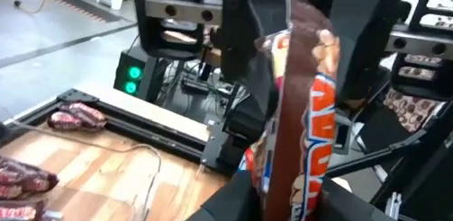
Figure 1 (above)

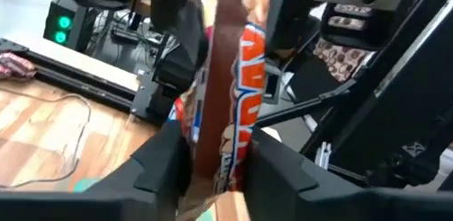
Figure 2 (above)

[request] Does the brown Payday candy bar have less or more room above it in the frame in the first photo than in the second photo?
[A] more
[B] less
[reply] [A]
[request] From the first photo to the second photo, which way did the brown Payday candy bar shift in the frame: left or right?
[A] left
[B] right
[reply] [A]
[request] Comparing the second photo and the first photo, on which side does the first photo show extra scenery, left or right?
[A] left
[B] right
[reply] [A]
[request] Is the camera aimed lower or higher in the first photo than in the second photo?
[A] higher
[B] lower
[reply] [A]
